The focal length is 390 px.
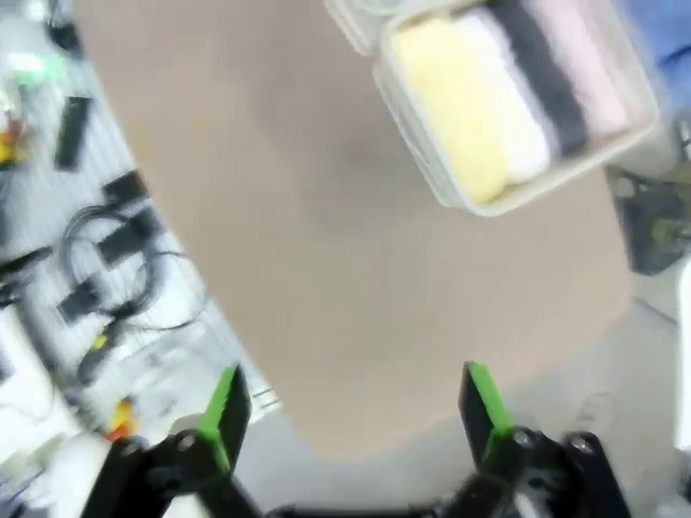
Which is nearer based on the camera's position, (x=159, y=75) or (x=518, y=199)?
(x=518, y=199)

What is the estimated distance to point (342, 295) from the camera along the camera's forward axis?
0.537m

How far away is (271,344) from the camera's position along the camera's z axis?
55.7 cm

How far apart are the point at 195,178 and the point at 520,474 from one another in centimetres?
50.8

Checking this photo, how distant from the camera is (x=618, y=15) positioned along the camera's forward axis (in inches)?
11.62

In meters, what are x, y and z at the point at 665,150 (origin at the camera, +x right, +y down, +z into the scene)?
(1.497, -0.553, 1.344)

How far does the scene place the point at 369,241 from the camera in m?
0.516

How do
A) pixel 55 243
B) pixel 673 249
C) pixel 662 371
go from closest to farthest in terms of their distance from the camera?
pixel 55 243 → pixel 673 249 → pixel 662 371

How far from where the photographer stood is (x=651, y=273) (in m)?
1.062

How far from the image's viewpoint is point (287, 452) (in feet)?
5.650

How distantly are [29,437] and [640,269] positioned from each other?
195.5 centimetres

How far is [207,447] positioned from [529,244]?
0.525 meters

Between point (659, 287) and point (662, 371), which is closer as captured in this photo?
point (659, 287)

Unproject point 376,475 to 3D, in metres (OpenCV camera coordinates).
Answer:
(0.144, 1.033, 1.767)

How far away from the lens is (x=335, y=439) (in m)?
0.606

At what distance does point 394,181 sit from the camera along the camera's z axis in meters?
0.494

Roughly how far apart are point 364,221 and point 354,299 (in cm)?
10.8

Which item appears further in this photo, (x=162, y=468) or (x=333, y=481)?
(x=333, y=481)

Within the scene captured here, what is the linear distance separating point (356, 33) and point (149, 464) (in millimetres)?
481

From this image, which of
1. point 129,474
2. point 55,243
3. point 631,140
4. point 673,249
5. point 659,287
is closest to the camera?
point 129,474

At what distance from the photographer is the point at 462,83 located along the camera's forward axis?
1.174 ft

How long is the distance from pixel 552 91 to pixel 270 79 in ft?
1.134

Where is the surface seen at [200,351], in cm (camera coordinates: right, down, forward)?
(-28.3, 16.0, 71.0)
